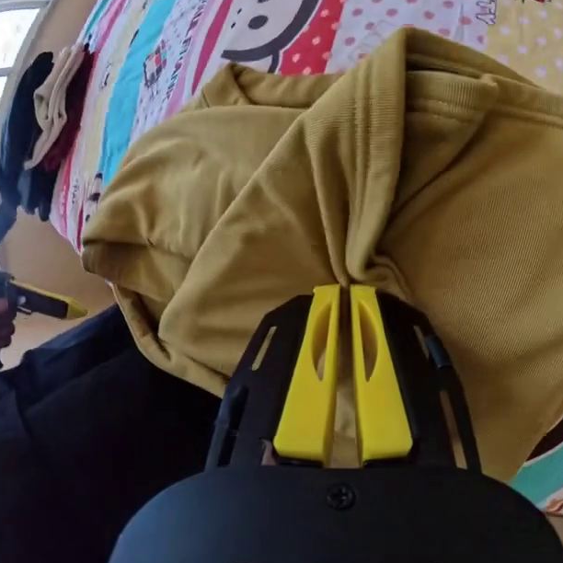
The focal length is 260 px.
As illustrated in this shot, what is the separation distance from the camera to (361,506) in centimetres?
3.7

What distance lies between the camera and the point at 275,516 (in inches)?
1.53

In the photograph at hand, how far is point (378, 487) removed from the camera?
0.130 ft

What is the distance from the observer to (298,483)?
1.74 inches

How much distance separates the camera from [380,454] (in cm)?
5.2

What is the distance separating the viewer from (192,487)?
4.6cm
